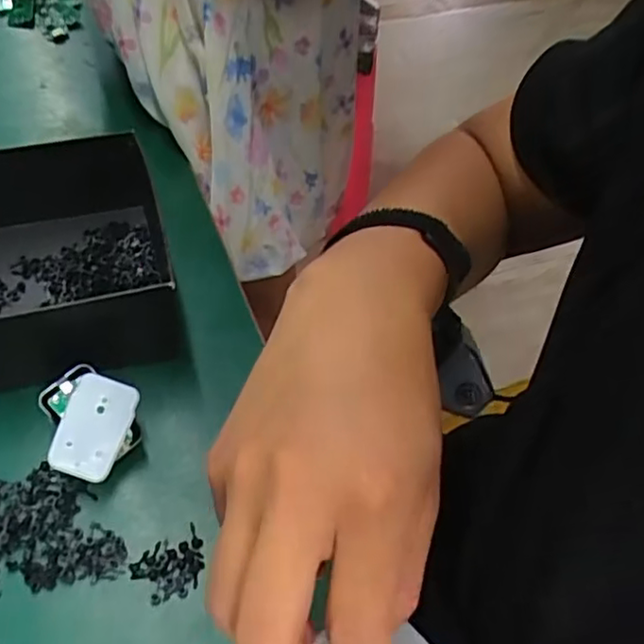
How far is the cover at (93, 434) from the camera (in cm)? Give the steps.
Endpoints: (112, 379), (76, 478)
True size ≈ 7.2 cm
Size in pixels = √((112 - 76)² + (478 - 379)²) = 105 px
Focal length ≈ 650 px
Distance = focal length · true size / size in pixels = 650 · 7.2 / 105 = 44.6 cm
